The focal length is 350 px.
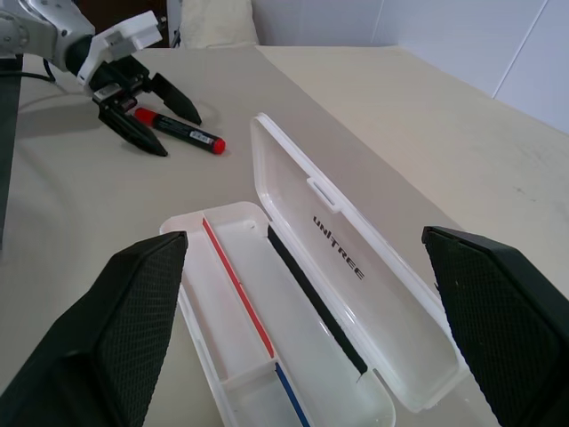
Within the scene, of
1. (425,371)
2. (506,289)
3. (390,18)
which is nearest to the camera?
(506,289)

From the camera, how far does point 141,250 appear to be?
0.079 meters

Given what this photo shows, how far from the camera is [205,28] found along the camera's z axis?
3.268 feet

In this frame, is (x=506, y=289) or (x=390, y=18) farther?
(x=390, y=18)

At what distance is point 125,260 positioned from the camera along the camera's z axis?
7.5 centimetres

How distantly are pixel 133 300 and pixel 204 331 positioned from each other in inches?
7.15

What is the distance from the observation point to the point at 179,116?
0.436m

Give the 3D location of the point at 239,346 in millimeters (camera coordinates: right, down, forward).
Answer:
(-26, 88, 230)

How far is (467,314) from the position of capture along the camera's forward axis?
79 millimetres

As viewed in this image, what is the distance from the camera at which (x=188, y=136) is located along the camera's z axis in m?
0.389

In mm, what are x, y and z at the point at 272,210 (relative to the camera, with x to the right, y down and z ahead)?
(-6, -3, 303)

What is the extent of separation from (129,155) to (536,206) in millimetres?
471

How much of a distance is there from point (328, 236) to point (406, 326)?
73 mm

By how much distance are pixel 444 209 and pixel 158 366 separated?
0.371m

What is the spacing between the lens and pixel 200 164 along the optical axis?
37.4cm

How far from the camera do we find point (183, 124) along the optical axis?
0.394 m

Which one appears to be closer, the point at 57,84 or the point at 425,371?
the point at 425,371

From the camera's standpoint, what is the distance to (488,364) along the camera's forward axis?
7.2 centimetres

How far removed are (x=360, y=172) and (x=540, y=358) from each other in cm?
36.6

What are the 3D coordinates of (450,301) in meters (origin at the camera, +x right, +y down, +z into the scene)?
(0.043, 0.022, 0.088)

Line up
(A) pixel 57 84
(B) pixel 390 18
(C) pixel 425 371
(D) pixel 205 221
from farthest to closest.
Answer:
(B) pixel 390 18
(A) pixel 57 84
(D) pixel 205 221
(C) pixel 425 371

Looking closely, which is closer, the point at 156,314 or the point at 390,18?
the point at 156,314

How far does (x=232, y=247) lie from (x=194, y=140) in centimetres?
15.4
